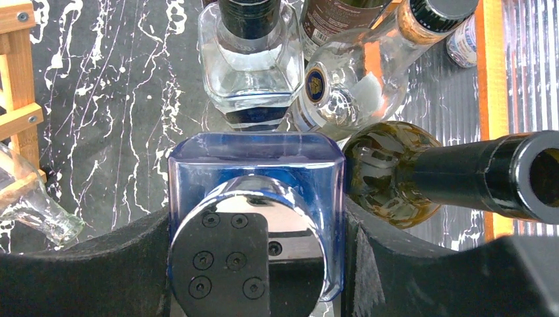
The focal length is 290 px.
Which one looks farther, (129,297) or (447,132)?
(447,132)

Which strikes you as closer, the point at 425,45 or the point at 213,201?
the point at 213,201

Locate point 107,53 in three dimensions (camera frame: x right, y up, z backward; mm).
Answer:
(-221, 138, -362)

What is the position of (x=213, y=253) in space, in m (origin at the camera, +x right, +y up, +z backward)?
(-0.021, -0.030, -0.093)

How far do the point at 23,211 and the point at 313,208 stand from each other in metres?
0.305

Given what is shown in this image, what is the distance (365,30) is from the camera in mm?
226

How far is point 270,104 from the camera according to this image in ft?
0.648

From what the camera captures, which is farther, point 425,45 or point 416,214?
point 416,214

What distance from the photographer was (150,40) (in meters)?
0.367

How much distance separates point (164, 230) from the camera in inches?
3.79

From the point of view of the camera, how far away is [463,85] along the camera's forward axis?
0.395 meters

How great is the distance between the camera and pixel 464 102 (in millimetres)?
395

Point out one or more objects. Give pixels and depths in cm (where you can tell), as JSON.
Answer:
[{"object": "clear square bottle", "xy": [250, 65]}, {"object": "dark green bottle", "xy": [395, 172], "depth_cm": 16.3}, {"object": "blue square bottle", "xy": [257, 165], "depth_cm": 11.4}]

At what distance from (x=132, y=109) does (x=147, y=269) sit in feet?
1.084

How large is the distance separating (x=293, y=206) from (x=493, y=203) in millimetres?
70

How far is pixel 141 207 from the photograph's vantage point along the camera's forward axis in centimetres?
35.7

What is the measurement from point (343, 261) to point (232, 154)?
0.202 feet

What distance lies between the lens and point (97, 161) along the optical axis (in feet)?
1.166
